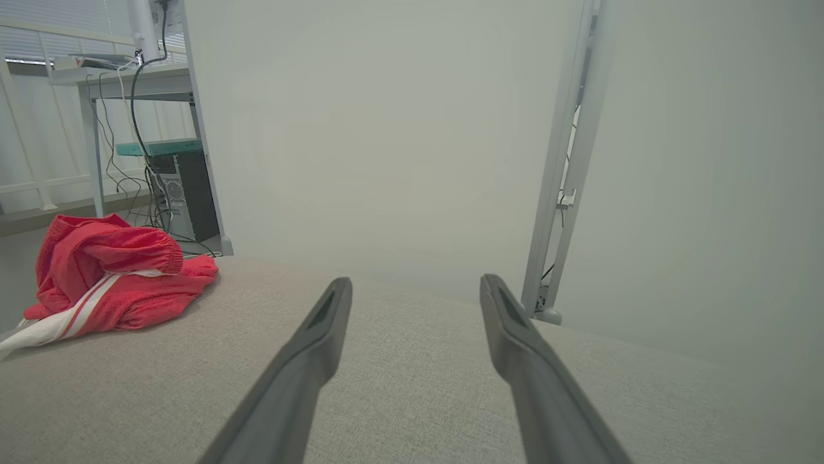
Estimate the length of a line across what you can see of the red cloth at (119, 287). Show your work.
True span ≈ 12.3 cm
Endpoints: (105, 330), (140, 227)
Apparent span = sqrt((140 - 105)^2 + (330 - 227)^2) = 109 px
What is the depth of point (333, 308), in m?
0.089
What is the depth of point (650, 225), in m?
0.553
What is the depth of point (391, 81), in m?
0.654
